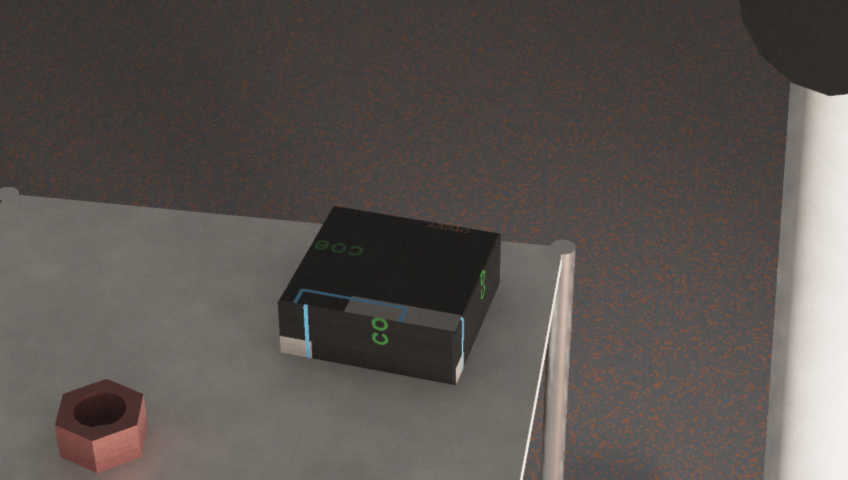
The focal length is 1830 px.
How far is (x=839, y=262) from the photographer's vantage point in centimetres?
86.0

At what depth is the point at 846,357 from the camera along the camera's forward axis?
891 millimetres

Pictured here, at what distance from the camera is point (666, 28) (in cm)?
227.2

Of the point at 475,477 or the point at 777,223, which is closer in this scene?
the point at 475,477

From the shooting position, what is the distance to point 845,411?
90.9 cm

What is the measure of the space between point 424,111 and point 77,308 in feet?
4.404

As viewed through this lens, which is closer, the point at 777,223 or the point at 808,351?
the point at 808,351

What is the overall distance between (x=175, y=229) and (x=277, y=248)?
1.98 inches

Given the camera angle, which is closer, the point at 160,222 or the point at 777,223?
the point at 160,222

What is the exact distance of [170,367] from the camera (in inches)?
30.07

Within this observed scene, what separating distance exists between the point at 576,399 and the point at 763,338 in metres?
0.208

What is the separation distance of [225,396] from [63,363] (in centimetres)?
7.3

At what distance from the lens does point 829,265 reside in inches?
34.01

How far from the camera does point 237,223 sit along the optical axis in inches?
33.35

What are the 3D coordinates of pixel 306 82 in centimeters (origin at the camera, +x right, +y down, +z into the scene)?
(-14.0, -18.7, 217.2)

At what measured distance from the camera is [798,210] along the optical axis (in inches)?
33.94

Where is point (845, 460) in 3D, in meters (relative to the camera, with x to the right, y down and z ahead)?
(0.214, 0.112, 0.927)

